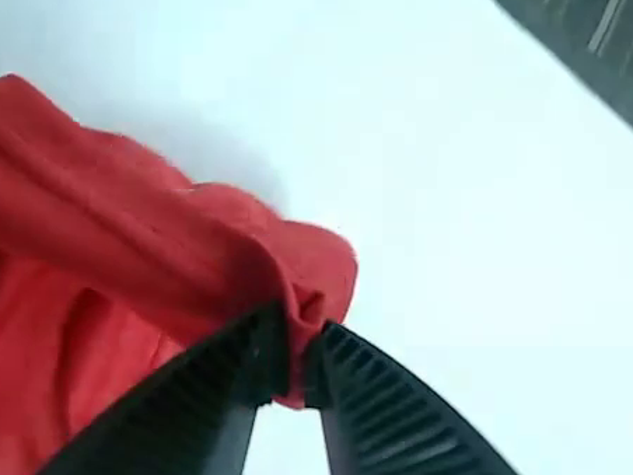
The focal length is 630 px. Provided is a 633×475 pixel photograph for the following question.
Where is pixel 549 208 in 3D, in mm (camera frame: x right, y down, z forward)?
(119, -15, 321)

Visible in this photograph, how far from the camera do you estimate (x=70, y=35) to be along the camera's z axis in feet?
0.796

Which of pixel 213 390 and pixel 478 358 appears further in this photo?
pixel 478 358

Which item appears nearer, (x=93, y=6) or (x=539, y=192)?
(x=93, y=6)

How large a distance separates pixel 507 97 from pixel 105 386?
0.229m

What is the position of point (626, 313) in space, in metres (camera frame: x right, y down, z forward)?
(0.166, 0.040, 0.335)

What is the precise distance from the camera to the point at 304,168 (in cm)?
27.3

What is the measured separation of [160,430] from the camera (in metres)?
0.095

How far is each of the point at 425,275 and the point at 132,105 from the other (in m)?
0.147

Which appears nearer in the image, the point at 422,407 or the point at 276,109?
the point at 422,407

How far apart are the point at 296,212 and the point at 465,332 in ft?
0.331

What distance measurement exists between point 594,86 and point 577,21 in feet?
0.448

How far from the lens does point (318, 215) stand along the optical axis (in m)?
0.274

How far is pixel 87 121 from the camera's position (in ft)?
0.797

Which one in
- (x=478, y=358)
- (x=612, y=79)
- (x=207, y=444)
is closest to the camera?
(x=207, y=444)

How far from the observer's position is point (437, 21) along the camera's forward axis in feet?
0.996

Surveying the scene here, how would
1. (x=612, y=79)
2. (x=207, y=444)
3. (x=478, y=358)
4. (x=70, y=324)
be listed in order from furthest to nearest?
(x=612, y=79) > (x=478, y=358) > (x=70, y=324) > (x=207, y=444)

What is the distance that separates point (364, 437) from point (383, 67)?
0.741ft

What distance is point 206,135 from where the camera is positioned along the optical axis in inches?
10.18

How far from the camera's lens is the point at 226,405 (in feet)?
0.337

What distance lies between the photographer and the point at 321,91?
27.9 centimetres

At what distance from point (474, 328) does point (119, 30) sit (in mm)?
203

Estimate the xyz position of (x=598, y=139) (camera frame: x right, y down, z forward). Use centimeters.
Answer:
(15.1, -5.3, 33.6)
